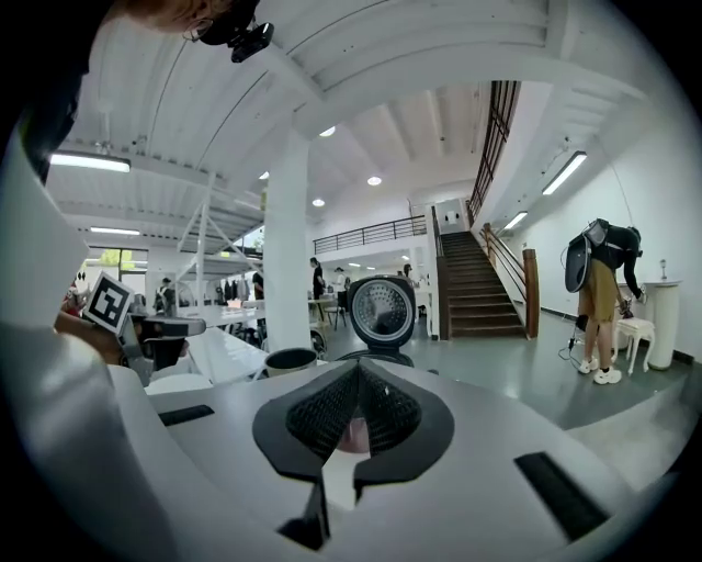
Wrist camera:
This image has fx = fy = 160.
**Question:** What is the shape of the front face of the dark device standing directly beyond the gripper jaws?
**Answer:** Round, like a disc

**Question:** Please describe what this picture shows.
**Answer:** A gripper with dark, textured jaws faces a round-faced device in a bright white hall with a staircase, tables and several people.

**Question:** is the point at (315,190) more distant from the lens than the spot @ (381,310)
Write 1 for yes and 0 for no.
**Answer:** 1

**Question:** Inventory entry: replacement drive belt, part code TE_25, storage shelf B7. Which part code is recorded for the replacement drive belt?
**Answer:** The recorded part code is TE_25.

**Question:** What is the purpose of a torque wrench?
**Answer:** A torque wrench is used to tighten a fastener to a specified torque.

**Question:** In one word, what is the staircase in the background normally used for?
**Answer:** Climbing

